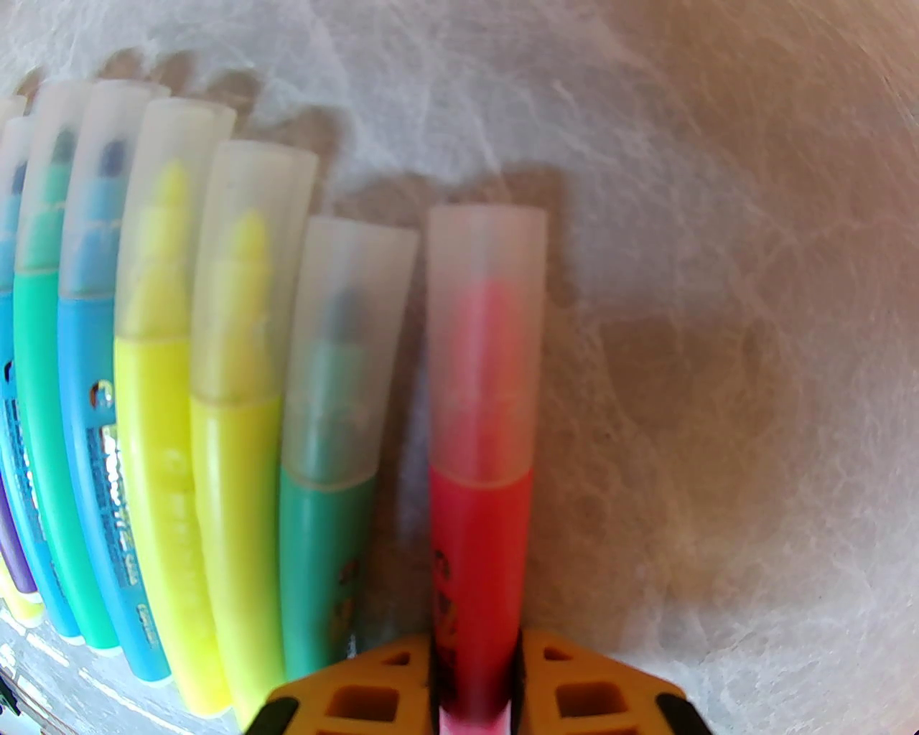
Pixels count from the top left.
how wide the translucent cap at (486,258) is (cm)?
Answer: 1.4cm
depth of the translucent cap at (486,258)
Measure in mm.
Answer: 55mm
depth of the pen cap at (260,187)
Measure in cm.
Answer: 5.5cm
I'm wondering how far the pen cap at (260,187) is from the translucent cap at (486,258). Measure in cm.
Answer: 3.2cm
